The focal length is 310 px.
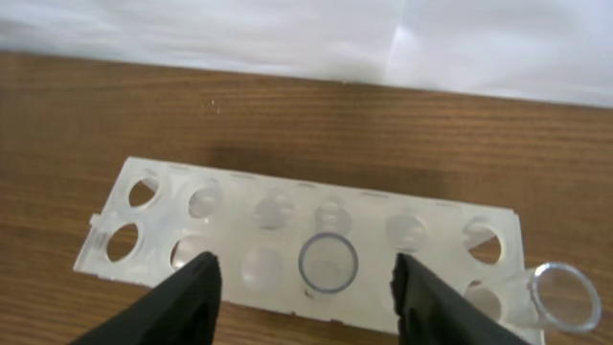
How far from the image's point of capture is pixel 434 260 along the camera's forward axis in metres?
0.12

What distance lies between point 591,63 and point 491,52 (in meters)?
0.07

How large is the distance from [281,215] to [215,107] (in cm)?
17.8

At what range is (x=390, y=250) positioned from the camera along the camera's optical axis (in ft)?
0.42

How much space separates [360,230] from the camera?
131 millimetres

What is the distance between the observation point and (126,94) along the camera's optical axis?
0.957 ft

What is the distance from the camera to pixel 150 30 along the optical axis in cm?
26.9

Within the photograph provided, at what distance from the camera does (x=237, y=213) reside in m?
0.14

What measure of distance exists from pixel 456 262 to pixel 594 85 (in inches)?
8.86

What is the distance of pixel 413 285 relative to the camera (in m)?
0.08

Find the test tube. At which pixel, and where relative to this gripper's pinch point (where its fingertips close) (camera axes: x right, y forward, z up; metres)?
(327, 261), offset (0.009, 0.029, -0.005)

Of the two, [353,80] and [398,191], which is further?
[353,80]

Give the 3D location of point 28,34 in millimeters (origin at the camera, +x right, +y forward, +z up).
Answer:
(-267, 302, 137)

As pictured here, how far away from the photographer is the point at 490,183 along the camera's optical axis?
235 mm

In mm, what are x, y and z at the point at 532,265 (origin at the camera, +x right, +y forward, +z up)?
(152, 209, -61)

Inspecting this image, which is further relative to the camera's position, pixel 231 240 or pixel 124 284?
pixel 124 284

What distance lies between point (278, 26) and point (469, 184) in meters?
0.19

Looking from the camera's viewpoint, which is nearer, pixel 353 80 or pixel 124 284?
pixel 124 284
